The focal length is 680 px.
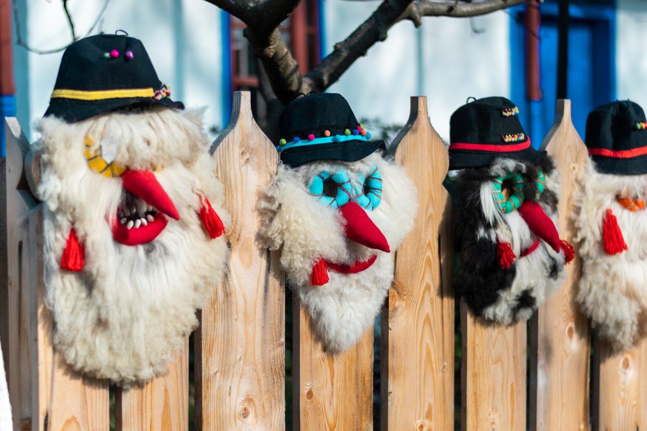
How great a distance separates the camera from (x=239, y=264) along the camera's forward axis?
1.88 meters

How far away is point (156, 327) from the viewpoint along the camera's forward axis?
165 cm

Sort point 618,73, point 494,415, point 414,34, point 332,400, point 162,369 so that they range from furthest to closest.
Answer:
point 618,73, point 414,34, point 494,415, point 332,400, point 162,369

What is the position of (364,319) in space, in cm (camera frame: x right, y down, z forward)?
(12, 30, 199)

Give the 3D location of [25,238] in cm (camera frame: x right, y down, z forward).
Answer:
(-72, 6, 163)

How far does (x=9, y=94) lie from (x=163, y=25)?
1.23 m

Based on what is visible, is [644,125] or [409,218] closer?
[409,218]

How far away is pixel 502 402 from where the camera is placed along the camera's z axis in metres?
2.48

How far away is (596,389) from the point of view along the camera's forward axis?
2.73 metres

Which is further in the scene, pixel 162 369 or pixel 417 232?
pixel 417 232

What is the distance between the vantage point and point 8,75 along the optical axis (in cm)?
459

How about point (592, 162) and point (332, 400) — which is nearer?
point (332, 400)

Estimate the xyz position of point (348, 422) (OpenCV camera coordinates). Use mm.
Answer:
(79, 651, 2129)

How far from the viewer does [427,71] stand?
20.8ft

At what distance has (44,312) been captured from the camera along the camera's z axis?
1.60m

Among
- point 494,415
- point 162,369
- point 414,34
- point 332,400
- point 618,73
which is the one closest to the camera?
point 162,369

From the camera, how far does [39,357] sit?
1.59 meters

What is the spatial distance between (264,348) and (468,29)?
17.4 ft

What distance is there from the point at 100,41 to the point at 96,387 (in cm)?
85

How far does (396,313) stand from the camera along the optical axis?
2176 mm

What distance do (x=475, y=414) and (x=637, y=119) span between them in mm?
1192

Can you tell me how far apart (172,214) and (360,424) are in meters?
1.02

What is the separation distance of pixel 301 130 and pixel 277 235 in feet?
0.97
